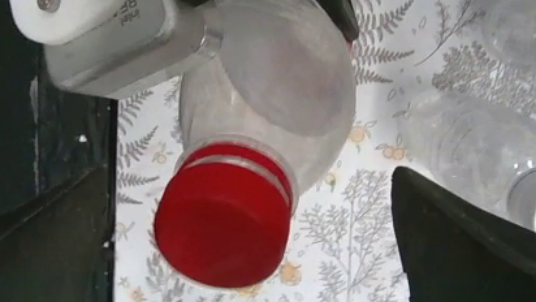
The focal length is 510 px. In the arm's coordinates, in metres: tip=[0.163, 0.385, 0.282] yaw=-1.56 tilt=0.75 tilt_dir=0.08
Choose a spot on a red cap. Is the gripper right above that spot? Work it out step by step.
Red cap: pixel (221, 221)
Where the gripper would land: (248, 179)
Error right in the picture ≈ -0.003 m
Error up in the picture ≈ -0.001 m
Picture right, in the arm's axes = (cos(yaw), sin(yaw)) = (cos(-1.56), sin(-1.56)) = (0.011, -1.000)
Picture up, in the arm's axes = (-sin(yaw), cos(yaw)) = (1.000, 0.011)
Move = error right · picture right + error up · picture up = -0.003 · (0.011, -1.000) + (-0.001) · (1.000, 0.011) = (-0.001, 0.003) m
Target = tip + move = (0.163, 0.385) + (-0.001, 0.003) = (0.162, 0.388) m
Distance to move = √((-0.001)² + 0.003²) = 0.003 m
Lined up (within 0.02 m)? 0.003 < 0.02, so yes
